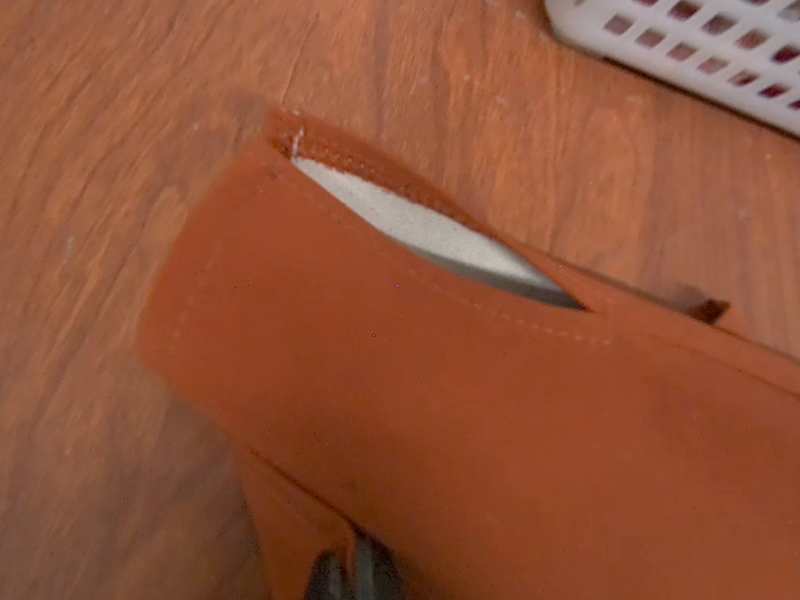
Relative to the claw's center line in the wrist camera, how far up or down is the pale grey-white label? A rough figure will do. 3 cm up
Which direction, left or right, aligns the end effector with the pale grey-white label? right
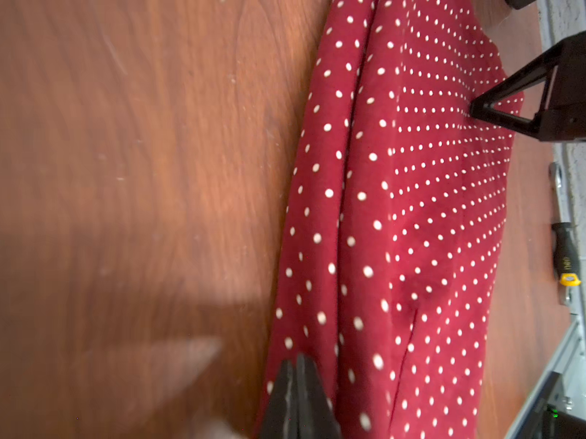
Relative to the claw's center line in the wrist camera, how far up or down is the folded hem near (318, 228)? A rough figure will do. 4 cm up
